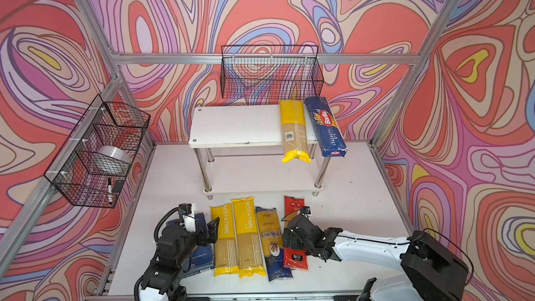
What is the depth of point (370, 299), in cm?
64.0
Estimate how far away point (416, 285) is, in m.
0.455
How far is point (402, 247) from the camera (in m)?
0.483
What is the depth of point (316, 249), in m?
0.656
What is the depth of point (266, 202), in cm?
100.7
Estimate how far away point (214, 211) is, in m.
0.968
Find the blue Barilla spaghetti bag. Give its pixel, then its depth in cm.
(331, 147), 68.8 cm
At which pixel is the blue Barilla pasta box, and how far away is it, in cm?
(201, 258), 78.9 cm
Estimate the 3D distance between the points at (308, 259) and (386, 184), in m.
0.535
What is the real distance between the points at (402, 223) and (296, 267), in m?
0.491
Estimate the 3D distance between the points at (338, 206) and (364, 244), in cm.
46.8
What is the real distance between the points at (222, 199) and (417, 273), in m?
0.728
